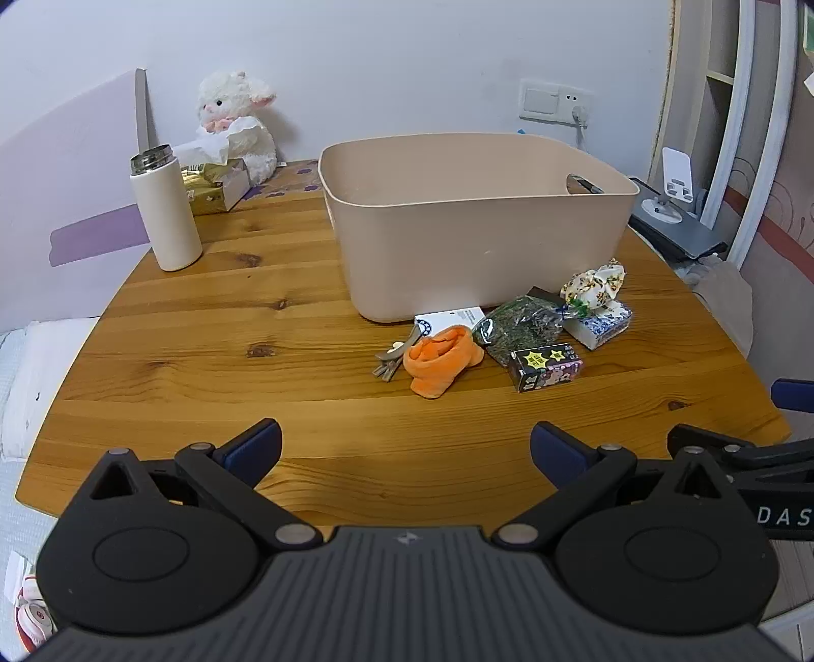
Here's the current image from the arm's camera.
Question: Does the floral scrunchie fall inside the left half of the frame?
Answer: no

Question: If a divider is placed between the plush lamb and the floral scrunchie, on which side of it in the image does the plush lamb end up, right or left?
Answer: left

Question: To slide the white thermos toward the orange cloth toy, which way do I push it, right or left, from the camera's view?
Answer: right

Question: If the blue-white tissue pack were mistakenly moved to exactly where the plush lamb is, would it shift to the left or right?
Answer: left

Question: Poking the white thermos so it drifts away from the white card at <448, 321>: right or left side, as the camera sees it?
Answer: right

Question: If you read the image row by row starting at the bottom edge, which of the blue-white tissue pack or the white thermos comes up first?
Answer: the blue-white tissue pack

